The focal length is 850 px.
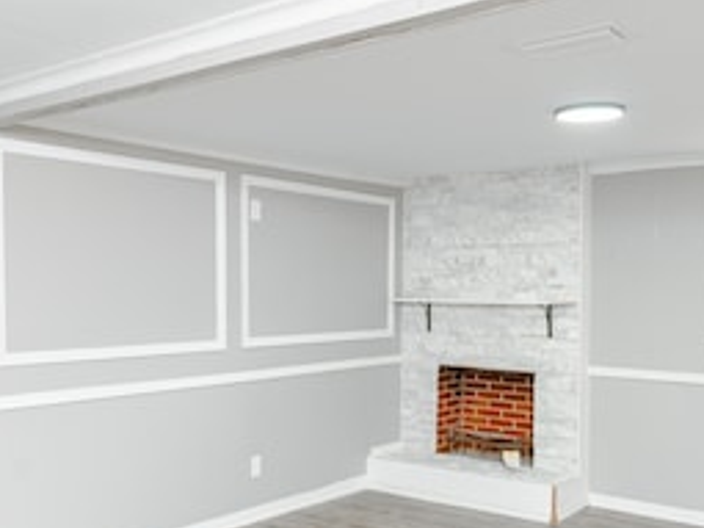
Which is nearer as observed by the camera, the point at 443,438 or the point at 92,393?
the point at 92,393

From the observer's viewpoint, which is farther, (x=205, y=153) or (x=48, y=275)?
(x=205, y=153)

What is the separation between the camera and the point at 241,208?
202 inches

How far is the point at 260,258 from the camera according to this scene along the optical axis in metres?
5.28

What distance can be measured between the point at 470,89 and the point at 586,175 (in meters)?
2.36

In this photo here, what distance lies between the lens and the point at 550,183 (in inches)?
224

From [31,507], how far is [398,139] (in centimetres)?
262

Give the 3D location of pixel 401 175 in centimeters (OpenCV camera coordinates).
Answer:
(34, -63, 604)

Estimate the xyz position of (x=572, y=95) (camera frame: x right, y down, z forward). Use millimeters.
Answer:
(905, -695, 3538)

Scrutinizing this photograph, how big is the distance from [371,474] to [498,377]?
1.14 meters

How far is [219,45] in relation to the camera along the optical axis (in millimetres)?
2654

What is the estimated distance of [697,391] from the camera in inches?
203

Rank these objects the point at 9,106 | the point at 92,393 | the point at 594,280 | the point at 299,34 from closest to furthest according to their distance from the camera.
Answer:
the point at 299,34 < the point at 9,106 < the point at 92,393 < the point at 594,280

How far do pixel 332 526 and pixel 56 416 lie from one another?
6.08ft

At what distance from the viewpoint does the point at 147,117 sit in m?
3.89

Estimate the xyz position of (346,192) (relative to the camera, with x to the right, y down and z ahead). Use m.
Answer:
(-0.05, -0.50, 5.94)

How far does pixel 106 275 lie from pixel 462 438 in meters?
3.06

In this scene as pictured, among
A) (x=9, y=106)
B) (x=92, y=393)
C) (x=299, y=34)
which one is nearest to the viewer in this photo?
(x=299, y=34)

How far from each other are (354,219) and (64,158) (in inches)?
93.2

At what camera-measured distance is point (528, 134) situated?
4.48m

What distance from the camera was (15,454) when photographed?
12.8 ft

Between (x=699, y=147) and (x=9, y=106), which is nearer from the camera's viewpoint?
(x=9, y=106)

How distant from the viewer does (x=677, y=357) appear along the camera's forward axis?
525 cm
